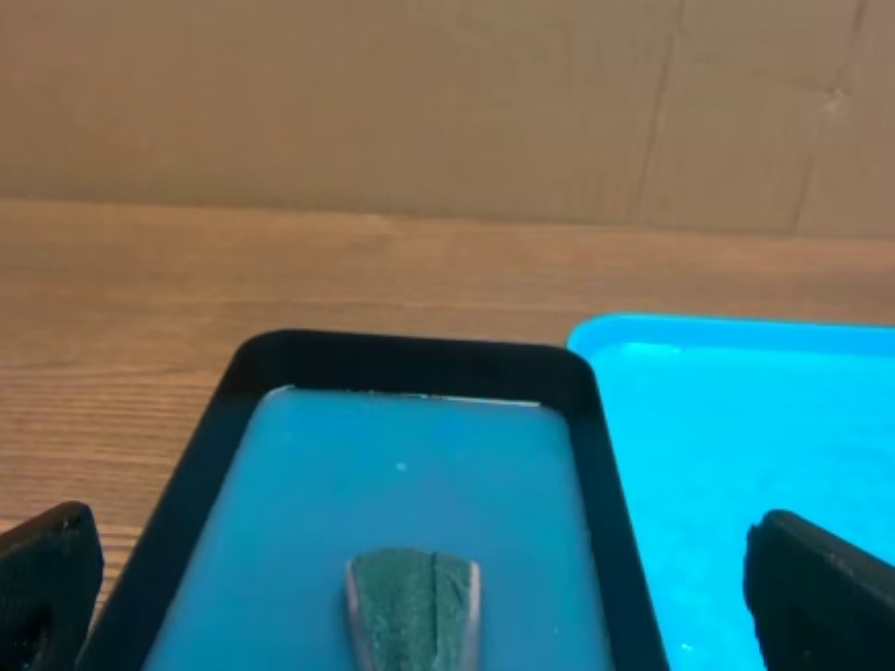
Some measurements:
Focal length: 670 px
on the wrist cam picture how far up or down is the green sponge at x=411, y=587 from where the fingers aim
Answer in meters. -> Offset is 0.130 metres down.
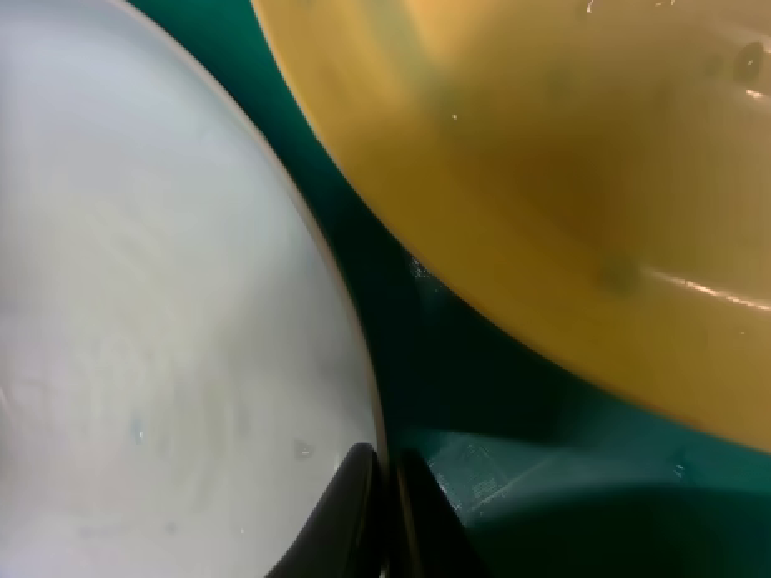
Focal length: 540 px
on the wrist cam picture how far up or down is the yellow plate at x=625, y=145 from where the fingers aim
Answer in meters. -> Offset is 0.055 metres up.
